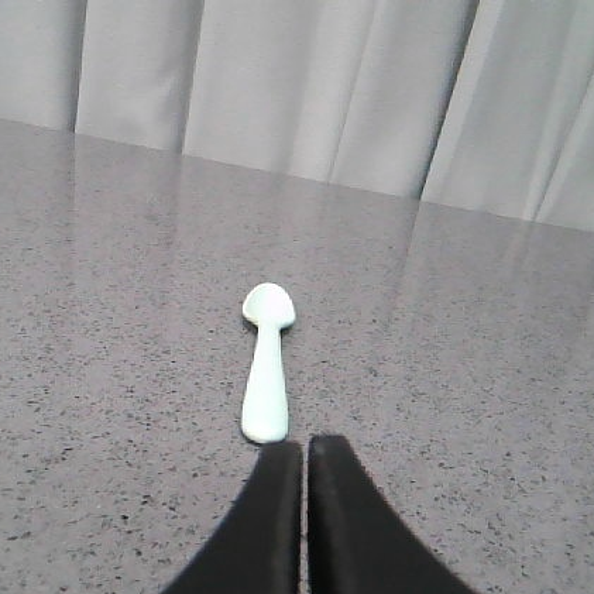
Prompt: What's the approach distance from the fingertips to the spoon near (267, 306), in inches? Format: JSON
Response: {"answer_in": 11.5}

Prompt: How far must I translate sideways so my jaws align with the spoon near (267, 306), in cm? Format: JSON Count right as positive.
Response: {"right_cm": -1.4}

